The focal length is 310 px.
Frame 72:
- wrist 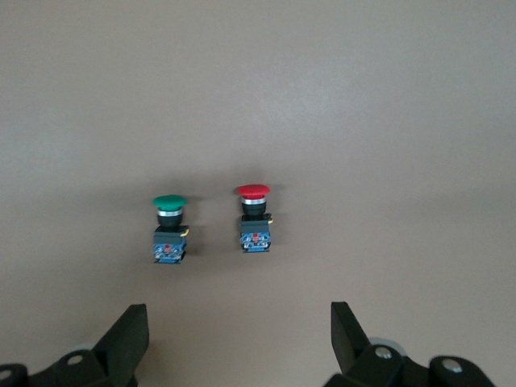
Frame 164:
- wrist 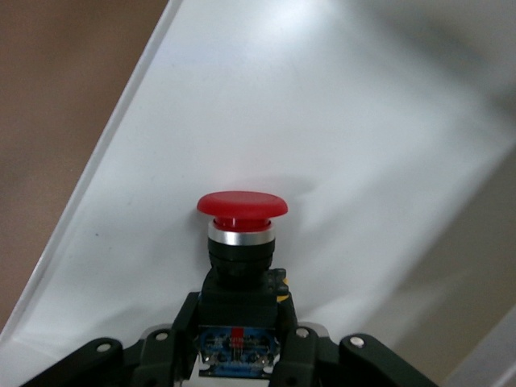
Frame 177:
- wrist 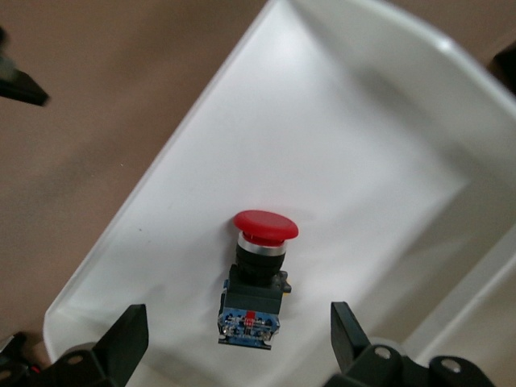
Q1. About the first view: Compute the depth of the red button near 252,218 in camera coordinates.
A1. In camera coordinates, the red button near 252,218 has a depth of 37.6 centimetres.

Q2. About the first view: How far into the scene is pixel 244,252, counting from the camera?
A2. The z-distance from the camera to pixel 244,252 is 37.9 centimetres.

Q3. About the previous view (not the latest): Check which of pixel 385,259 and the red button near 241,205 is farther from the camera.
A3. Between the red button near 241,205 and pixel 385,259, the one that lies farther from the camera is pixel 385,259.

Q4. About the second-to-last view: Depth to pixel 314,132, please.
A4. The scene depth at pixel 314,132 is 14.9 centimetres.

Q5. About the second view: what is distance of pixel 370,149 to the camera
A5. Looking through the camera, pixel 370,149 is about 15.1 centimetres away.

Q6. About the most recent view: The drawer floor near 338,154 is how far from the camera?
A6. The estimated depth of the drawer floor near 338,154 from the camera is 19.8 centimetres.

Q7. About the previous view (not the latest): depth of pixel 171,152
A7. The camera is separated from pixel 171,152 by 15.3 centimetres.

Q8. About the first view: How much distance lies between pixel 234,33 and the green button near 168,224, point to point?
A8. From pixel 234,33 to the green button near 168,224 it is 23.4 centimetres.

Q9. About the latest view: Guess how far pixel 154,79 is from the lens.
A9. The camera's distance to pixel 154,79 comes out to 32.6 centimetres.

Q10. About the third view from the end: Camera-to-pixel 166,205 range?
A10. From the look of it, pixel 166,205 is 35.9 centimetres from the camera.

